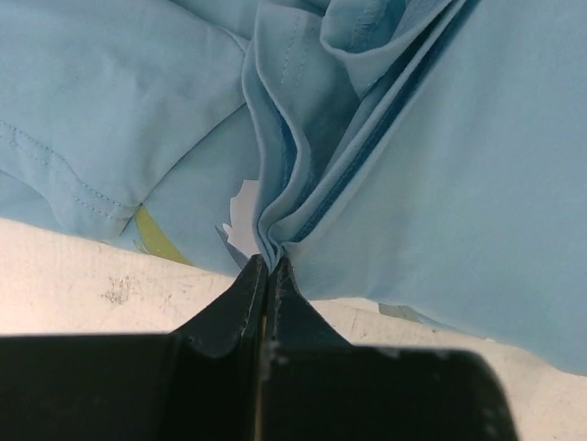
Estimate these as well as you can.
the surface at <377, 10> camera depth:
6 inches
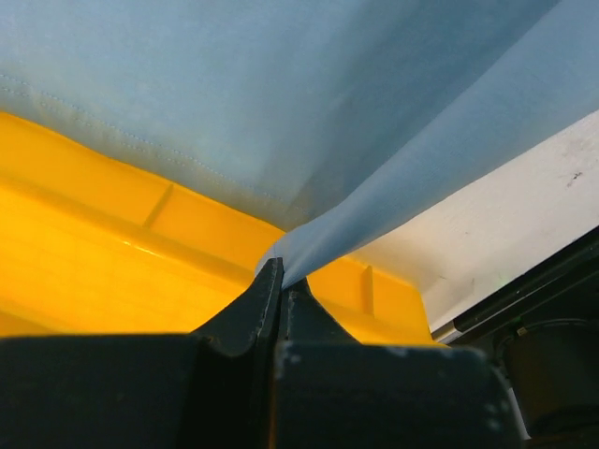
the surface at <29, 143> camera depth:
7 inches
